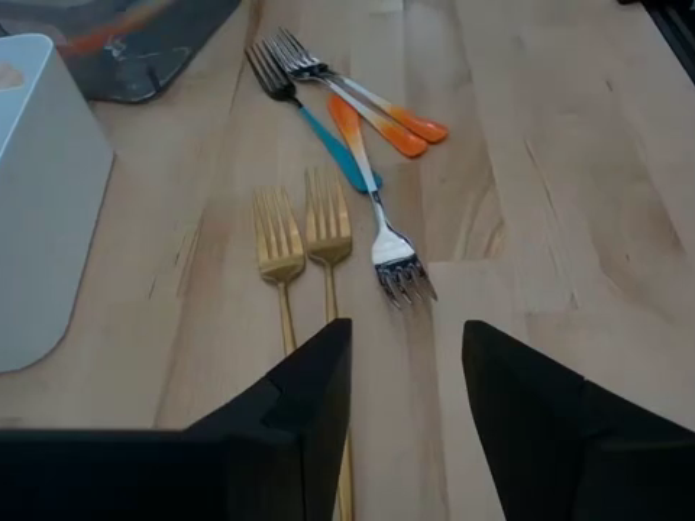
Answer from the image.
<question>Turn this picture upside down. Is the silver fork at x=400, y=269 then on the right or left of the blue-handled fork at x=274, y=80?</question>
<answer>left</answer>
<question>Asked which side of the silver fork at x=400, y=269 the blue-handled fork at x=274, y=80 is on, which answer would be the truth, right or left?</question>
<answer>left</answer>
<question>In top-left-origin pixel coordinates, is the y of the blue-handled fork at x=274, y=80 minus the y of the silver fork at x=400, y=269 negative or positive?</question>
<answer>negative</answer>
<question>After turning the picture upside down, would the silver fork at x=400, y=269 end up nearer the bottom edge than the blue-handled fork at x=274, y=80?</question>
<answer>no</answer>
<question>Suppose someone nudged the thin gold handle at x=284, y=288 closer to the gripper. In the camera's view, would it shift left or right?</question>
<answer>right</answer>
